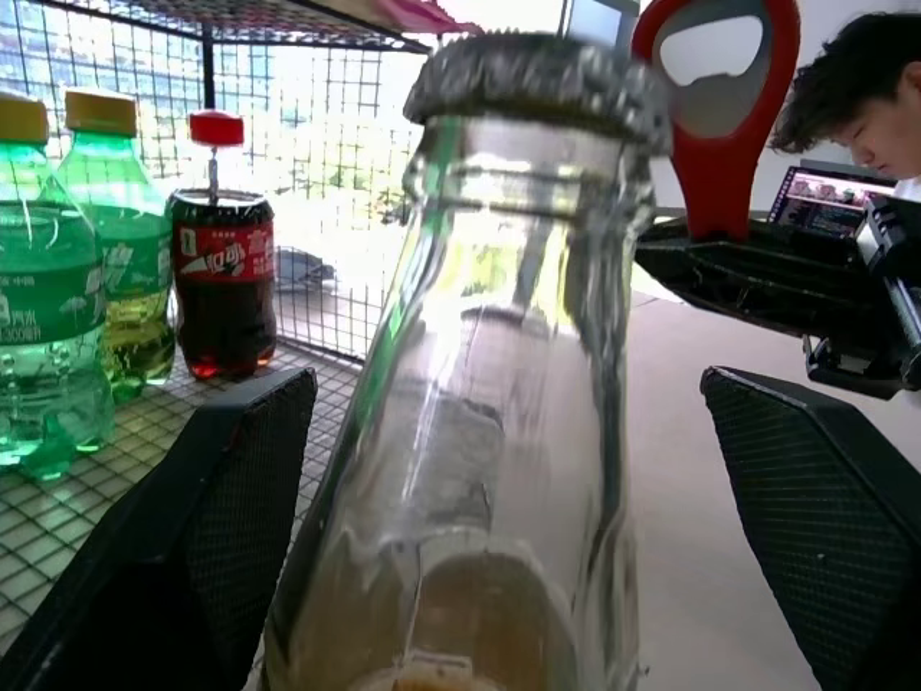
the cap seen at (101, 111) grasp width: 1.9 centimetres
